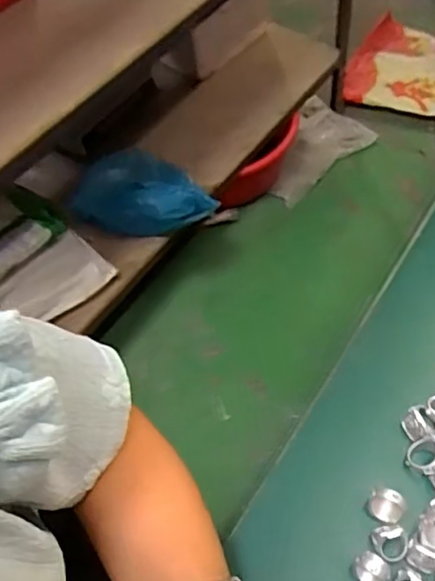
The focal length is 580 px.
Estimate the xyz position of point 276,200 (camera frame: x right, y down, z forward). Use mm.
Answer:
(160, -224, 1540)

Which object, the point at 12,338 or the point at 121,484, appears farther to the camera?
the point at 121,484

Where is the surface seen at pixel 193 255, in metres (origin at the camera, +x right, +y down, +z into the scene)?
(-0.053, -0.078, 1.462)

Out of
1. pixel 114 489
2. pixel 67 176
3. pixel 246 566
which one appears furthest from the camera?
pixel 67 176

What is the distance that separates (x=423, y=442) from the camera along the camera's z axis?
41.2 cm

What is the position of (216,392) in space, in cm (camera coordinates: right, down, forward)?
(0.0, 23.2, 127.8)

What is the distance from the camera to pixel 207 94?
1.52m

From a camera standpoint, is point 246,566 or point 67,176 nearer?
point 246,566

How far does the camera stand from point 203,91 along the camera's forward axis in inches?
59.37

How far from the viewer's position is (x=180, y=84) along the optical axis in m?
1.54

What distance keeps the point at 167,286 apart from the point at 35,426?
3.832ft

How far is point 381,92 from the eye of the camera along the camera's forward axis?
1699 millimetres

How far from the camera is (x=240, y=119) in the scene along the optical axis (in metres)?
1.52

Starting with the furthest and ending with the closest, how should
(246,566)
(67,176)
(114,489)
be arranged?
(67,176), (246,566), (114,489)

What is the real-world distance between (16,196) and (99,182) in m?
0.16

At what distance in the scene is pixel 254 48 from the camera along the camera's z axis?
155.8 cm

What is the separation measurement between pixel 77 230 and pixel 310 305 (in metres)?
0.54

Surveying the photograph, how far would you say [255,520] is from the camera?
41.0 centimetres

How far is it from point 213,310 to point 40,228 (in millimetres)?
421

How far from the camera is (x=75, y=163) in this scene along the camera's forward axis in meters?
1.47

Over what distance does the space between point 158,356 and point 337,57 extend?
859 mm

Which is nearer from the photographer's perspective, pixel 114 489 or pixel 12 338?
pixel 12 338

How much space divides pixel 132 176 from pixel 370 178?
0.66m
